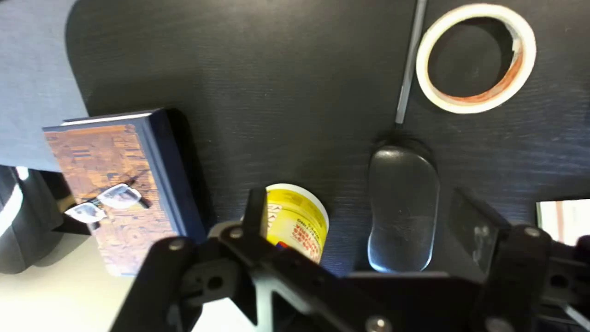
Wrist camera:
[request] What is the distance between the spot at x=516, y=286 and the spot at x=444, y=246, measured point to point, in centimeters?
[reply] Somewhere around 35.6 cm.
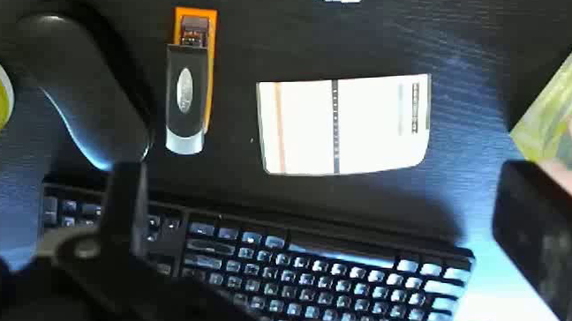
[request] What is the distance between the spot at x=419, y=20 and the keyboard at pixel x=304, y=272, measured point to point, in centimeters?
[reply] Somewhere around 27.3 cm.
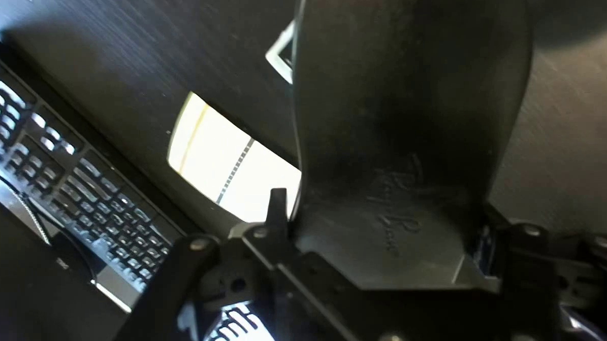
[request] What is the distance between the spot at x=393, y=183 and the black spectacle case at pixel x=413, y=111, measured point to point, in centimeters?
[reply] Somewhere around 2.6 cm.
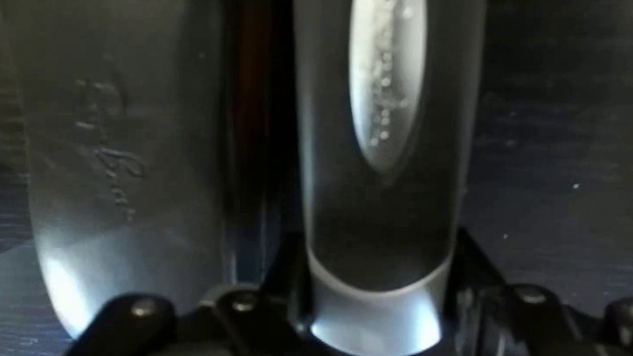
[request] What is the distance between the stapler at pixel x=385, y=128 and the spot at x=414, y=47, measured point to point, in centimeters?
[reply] Somewhere around 1.6 cm.
